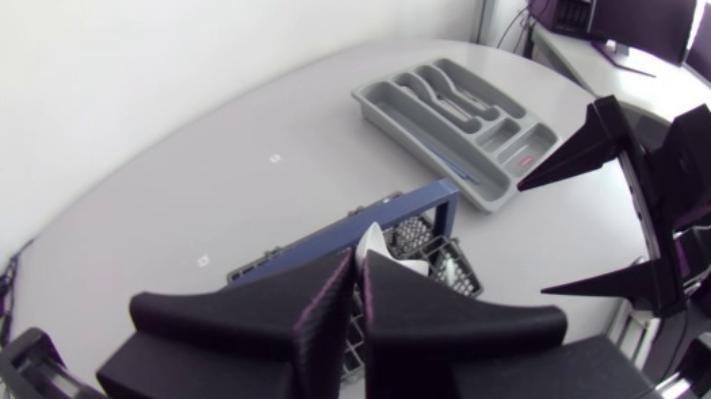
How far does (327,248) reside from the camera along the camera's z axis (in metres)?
0.198

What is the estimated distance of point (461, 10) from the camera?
3.444 feet

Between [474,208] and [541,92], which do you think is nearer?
[474,208]

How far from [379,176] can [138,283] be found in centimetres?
46.0

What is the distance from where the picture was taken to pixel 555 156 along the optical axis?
17.4 centimetres

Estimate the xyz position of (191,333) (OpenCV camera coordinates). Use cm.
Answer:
(-2.7, 2.3, 4.2)

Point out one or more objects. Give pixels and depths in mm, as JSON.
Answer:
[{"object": "drawer organizer", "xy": [416, 152], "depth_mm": 523}]

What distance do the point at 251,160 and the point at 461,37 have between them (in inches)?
43.95

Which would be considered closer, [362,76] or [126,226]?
[126,226]

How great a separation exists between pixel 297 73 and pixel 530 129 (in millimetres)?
588

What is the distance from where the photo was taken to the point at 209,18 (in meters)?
0.537

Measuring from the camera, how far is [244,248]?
0.450 m

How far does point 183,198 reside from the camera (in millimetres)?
516

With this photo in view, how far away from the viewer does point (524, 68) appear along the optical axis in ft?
2.490

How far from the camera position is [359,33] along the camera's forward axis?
2.746ft

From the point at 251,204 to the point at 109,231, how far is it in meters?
0.330

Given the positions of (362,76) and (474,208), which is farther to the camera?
(362,76)

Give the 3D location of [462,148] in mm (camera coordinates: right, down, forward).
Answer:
(190, -90, 518)
